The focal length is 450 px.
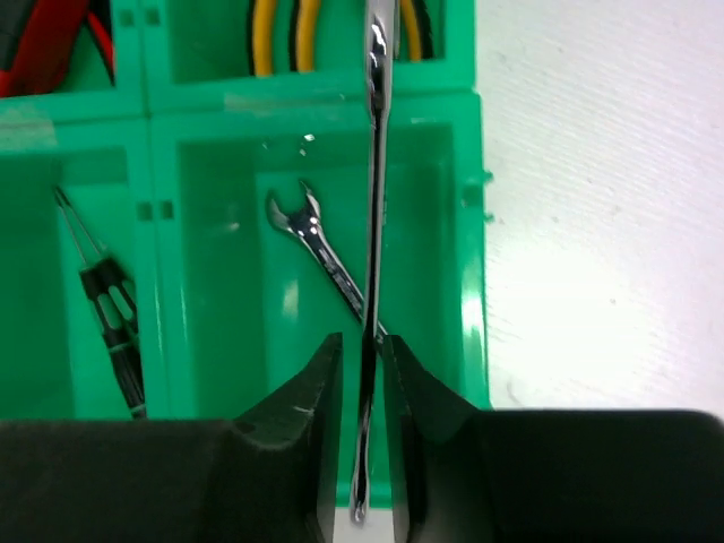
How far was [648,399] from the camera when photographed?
227 mm

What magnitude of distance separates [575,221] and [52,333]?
0.292 m

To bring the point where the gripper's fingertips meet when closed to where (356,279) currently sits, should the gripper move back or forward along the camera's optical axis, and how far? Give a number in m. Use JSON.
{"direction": "forward", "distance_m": 0.087}

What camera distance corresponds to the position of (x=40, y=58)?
0.712 ft

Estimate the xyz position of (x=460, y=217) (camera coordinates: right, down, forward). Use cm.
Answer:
(3.3, -2.0, 15.6)

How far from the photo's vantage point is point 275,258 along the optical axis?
0.241 m

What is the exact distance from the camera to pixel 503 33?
0.727 ft

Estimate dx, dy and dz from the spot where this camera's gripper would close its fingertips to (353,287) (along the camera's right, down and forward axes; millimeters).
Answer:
(-5, -16, 86)

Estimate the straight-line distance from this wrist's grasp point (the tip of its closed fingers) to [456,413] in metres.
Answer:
0.070

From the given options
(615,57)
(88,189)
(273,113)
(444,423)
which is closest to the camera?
(444,423)

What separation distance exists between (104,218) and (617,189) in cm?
27.7

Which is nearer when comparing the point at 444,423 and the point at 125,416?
the point at 444,423

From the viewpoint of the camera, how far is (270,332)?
24.4cm

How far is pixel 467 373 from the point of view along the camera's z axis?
0.526 ft

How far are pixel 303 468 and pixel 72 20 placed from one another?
0.862 feet

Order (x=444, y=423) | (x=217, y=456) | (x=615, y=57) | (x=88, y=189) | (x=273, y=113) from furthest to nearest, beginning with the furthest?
(x=88, y=189) > (x=615, y=57) > (x=273, y=113) > (x=444, y=423) > (x=217, y=456)

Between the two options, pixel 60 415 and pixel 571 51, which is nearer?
pixel 571 51

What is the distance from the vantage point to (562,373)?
9.09 inches

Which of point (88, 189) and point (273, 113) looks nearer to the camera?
point (273, 113)

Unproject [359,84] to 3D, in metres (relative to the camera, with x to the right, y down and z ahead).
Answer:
(-0.003, -0.067, 0.156)

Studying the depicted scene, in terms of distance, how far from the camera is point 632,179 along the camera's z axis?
221 millimetres

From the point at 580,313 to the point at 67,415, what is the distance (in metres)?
0.295

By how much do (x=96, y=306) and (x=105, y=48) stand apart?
13.7 centimetres

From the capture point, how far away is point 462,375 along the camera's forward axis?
0.161 meters

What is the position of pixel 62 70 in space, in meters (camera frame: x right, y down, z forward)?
(-0.163, -0.109, 0.235)

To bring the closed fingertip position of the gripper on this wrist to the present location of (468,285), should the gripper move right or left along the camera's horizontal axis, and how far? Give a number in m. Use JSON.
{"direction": "right", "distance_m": 0.038}

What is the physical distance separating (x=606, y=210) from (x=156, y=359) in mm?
219
